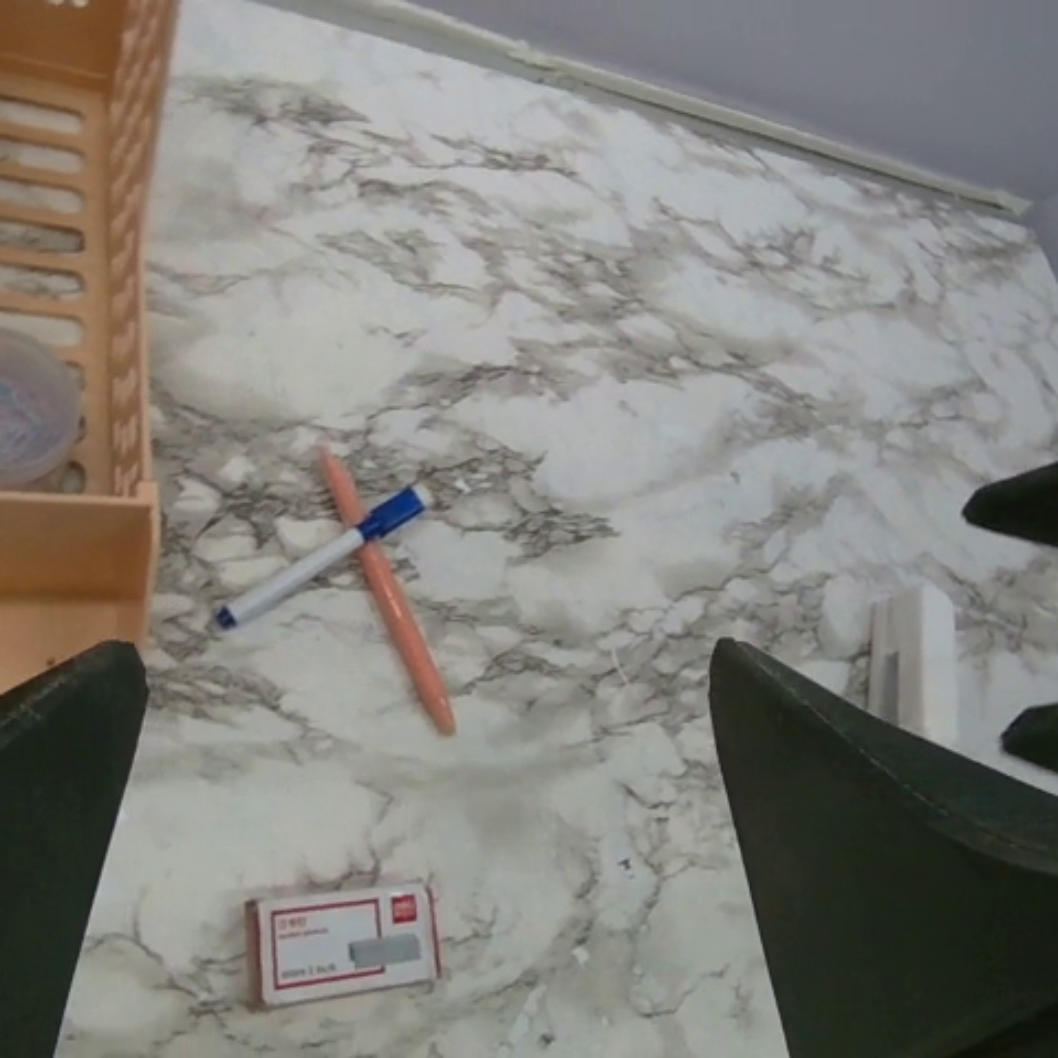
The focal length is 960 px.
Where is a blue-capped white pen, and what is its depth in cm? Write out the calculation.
Position in the image: (400, 508)
Endpoints: (216, 625), (419, 496)
Size in pixels = √((419 - 216)² + (625 - 496)²) = 241 px
Actual size ≈ 10.5 cm
Distance = focal length · actual size / size in pixels = 960 · 10.5 / 241 = 41.8 cm
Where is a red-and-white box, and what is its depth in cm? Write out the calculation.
Position in the image: (347, 942)
Endpoints: (250, 954), (436, 935)
Size in pixels = √((436 - 250)² + (954 - 935)²) = 187 px
Actual size ≈ 7.1 cm
Distance = focal length · actual size / size in pixels = 960 · 7.1 / 187 = 36.4 cm
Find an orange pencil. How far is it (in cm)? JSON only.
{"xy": [373, 560], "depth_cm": 42.9}
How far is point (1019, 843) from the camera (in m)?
0.072
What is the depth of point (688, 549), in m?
0.529
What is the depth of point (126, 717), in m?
0.142
